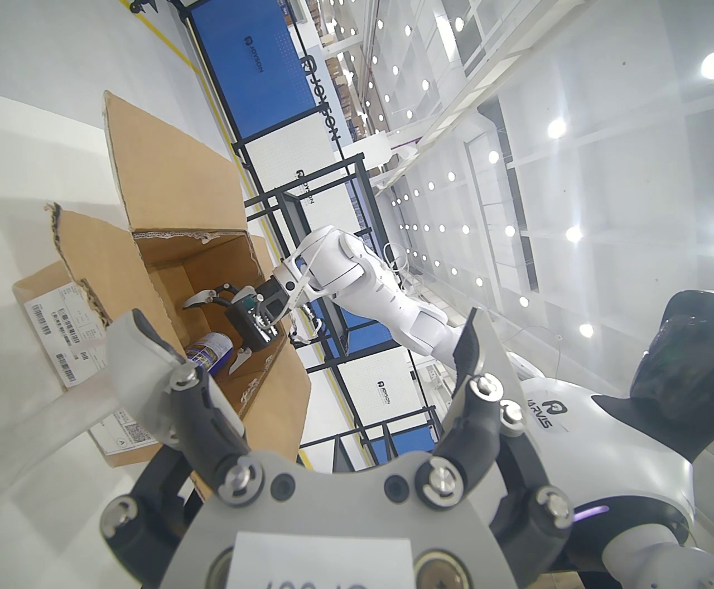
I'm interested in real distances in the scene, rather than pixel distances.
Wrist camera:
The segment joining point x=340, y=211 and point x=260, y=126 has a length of 1.3 meters.
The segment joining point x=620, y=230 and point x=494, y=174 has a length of 2.1 meters.
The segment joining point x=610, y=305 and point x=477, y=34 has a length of 4.6 meters.
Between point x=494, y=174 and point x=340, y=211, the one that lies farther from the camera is point x=494, y=174.
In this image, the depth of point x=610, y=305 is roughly 3.9 meters.
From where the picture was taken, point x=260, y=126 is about 2.9 meters away.
